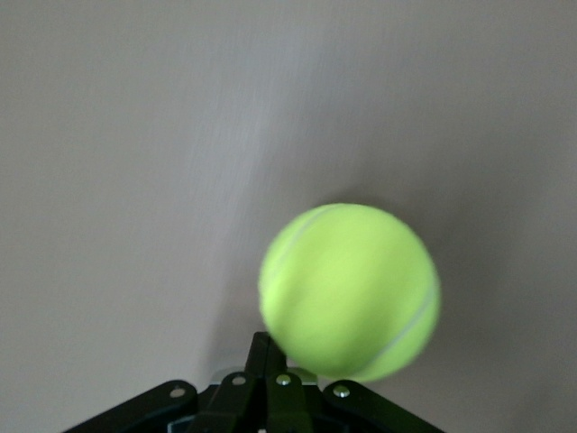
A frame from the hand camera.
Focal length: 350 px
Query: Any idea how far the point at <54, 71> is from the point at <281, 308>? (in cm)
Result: 12.8
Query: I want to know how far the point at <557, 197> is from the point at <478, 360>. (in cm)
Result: 7.1
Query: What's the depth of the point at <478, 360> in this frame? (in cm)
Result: 14.0
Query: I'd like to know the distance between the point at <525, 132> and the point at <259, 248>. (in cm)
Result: 11.2
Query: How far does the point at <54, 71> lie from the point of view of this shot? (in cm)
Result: 13.7
